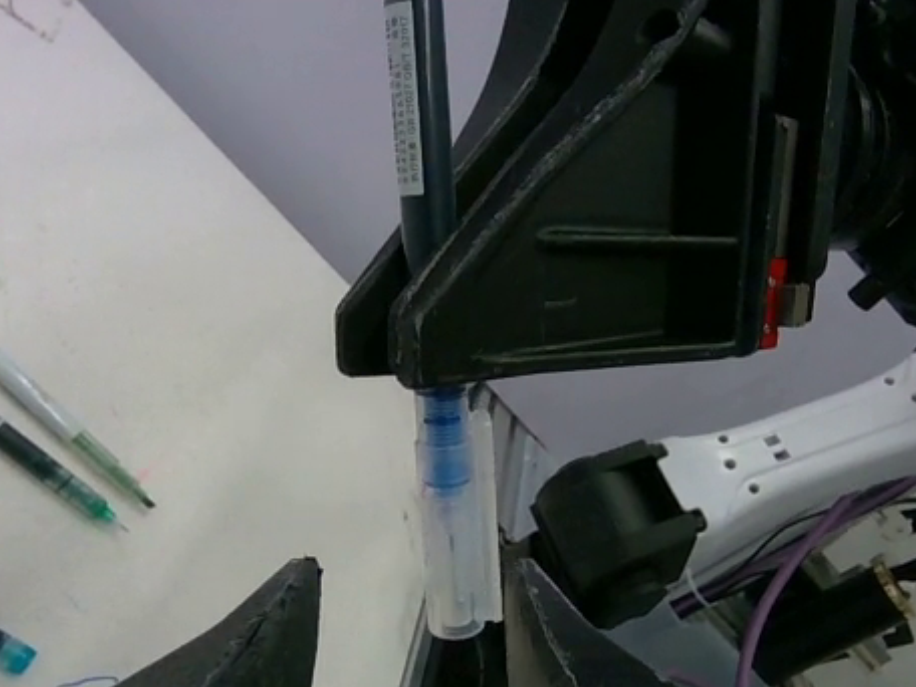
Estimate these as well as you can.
lateral offset of the blue cap from the gripper fingers?

0.146 m left

Report the depth value at the blue cap.

0.266 m

